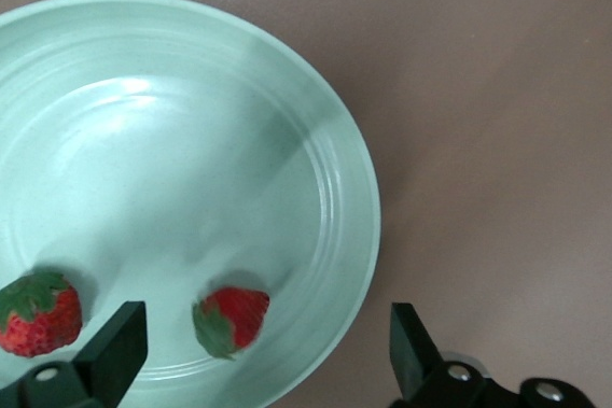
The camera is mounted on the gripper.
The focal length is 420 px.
> After spinning the image a full circle, would the plate at (145, 149) lie left or right of centre?
left
> If the camera pans right, will the red strawberry at (36, 317) drift toward the middle of the frame?
no
> Would a small pan to the right move the plate at (145, 149) closer to the edge of the picture?
yes
> Would pushing the red strawberry at (36, 317) toward the gripper mean moving it rightward in the camera's view?
yes
